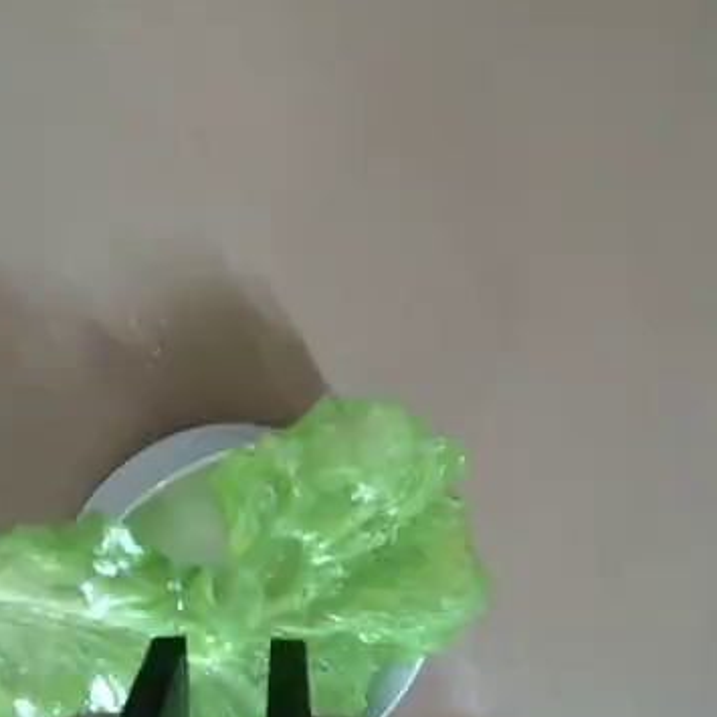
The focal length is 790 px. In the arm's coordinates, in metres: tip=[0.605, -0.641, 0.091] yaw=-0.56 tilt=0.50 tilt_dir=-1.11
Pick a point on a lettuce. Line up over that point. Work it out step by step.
Lettuce: pixel (231, 576)
Where the gripper would land: (219, 659)
Gap right in the image ≈ 0.006 m
Gap up in the image ≈ 0.013 m
Image right, in the arm's axes = (cos(yaw), sin(yaw)) = (cos(-0.56), sin(-0.56)) = (0.847, -0.531)
Image up, in the arm's axes = (-sin(yaw), cos(yaw)) = (0.531, 0.847)
Move = gap right · image right + gap up · image up = 0.006 · (0.847, -0.531) + 0.013 · (0.531, 0.847) = (0.012, 0.008) m
New position = tip + move = (0.605, -0.641) + (0.012, 0.008) = (0.617, -0.633) m
Distance to move = √(0.012² + 0.008²) = 0.014 m
Lined up before moving (within 0.02 m)? 0.014 < 0.02, so yes
